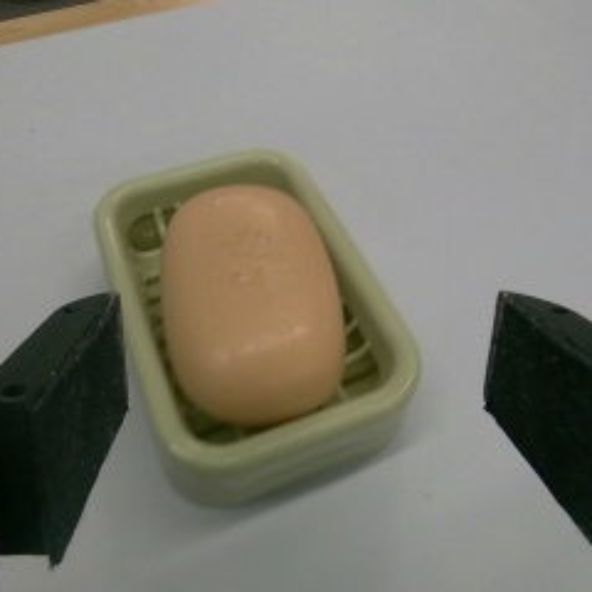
Relative to the oval peach-coloured soap bar at <250, 292>, how far left/right, up/down and forward/back is the pale green soap dish at <233, 462>, using the camera's directions? Use cm.
Answer: Left: 0.5 centimetres, down: 4.7 centimetres, back: 1.6 centimetres
Hey, can you tell me if the oval peach-coloured soap bar is narrower than 10 centimetres? Yes or no?
Answer: Yes
